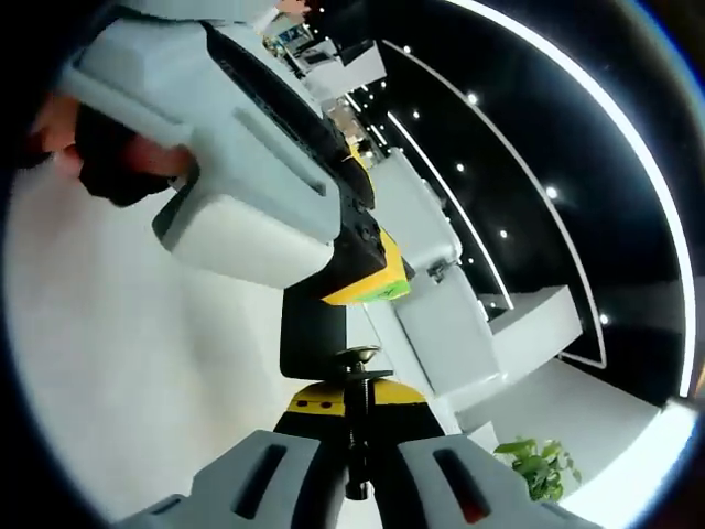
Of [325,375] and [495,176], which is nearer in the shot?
[325,375]

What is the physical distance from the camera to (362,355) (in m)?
0.098

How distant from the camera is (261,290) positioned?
17.7cm

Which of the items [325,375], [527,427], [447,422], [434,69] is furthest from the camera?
[434,69]

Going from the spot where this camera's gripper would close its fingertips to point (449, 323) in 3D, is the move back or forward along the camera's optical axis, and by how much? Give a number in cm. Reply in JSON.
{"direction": "forward", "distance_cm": 52.3}

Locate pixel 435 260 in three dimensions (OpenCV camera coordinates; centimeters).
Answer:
(23.0, -1.2, 72.5)

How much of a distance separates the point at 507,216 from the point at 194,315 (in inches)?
162.55

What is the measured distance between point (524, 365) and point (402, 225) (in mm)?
2767

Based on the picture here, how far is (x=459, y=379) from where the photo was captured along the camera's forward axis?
619mm

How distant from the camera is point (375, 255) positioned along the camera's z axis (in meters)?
0.072

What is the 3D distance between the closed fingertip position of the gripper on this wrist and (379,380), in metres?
0.036

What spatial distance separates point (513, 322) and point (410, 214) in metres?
2.494

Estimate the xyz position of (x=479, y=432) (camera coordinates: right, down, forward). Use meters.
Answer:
(0.646, 0.942, 0.925)

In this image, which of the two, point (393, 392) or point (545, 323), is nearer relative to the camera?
point (393, 392)

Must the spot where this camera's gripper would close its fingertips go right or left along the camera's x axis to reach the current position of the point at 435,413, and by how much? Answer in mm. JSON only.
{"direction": "right", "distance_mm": 181}

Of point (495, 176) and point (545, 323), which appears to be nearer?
point (545, 323)

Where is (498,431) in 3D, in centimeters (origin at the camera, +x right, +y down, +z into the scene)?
(181.6, 226.3, 213.3)

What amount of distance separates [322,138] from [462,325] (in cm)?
67.8

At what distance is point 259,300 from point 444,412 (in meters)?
0.752

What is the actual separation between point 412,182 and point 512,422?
337.7 centimetres

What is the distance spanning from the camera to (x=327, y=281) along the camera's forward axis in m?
0.077

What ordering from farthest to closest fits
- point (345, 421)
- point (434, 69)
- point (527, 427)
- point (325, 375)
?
point (434, 69), point (527, 427), point (325, 375), point (345, 421)

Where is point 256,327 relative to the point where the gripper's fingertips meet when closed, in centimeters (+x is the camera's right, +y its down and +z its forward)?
(-8.8, -1.0, 2.1)

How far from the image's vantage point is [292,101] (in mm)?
63

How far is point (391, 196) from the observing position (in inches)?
29.12

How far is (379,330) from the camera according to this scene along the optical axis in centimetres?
44.2

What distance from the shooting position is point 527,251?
3.164 m
